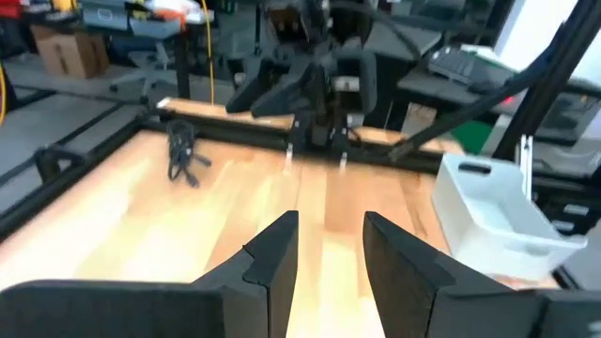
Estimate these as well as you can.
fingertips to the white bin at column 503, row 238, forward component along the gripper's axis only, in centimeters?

22.2 cm

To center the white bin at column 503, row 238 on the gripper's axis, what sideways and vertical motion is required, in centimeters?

23.4 cm to the right and 14.6 cm down

